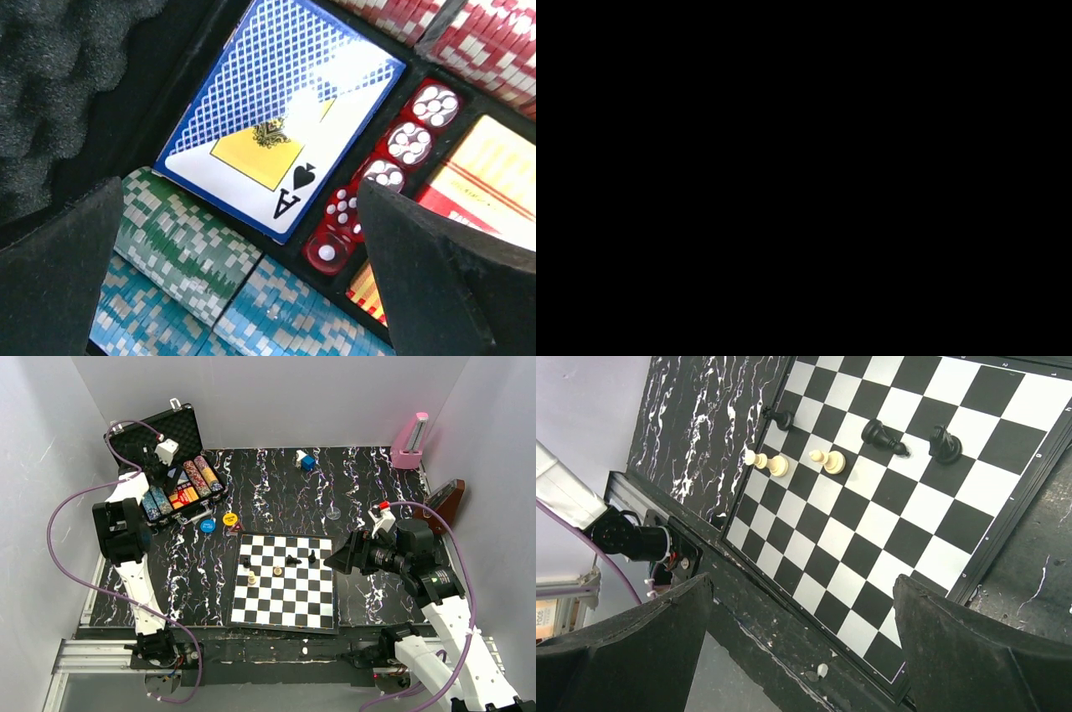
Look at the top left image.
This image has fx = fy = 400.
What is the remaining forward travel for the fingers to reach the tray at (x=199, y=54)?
Approx. 0.051 m
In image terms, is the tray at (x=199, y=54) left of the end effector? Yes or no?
Yes
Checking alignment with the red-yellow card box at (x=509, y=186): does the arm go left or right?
Right
